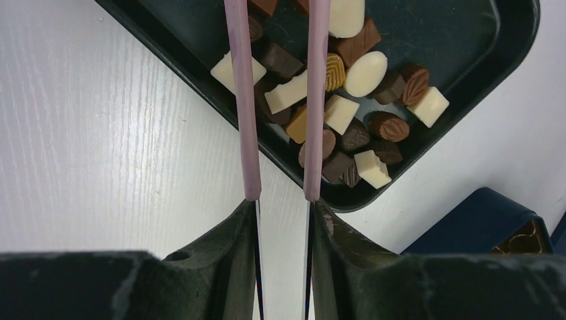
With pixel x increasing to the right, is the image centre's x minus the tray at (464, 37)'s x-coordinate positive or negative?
negative

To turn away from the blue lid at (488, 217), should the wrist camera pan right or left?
left

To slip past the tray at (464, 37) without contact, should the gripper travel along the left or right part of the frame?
left

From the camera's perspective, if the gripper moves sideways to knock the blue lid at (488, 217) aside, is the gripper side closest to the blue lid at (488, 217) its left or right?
right

